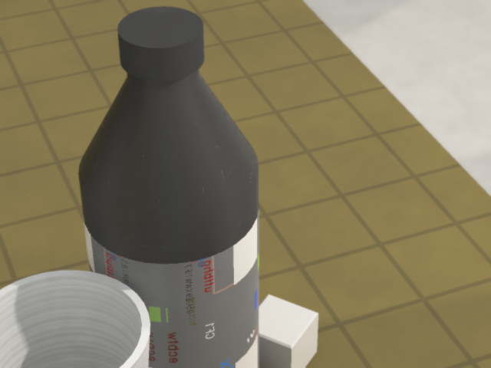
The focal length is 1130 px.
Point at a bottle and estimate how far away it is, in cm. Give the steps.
Location: (176, 198)
Edge pixels: (80, 187), (258, 187)
Apparent size = 258 - 80 = 178 px
Real size ~ 6.6 cm
Depth = focal length * real size / apparent size = 1130 * 6.6 / 178 = 41.9 cm
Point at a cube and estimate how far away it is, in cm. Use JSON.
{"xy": [285, 334], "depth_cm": 51.5}
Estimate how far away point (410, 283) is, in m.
0.582
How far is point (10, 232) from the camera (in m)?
0.617
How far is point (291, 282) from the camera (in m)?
0.583
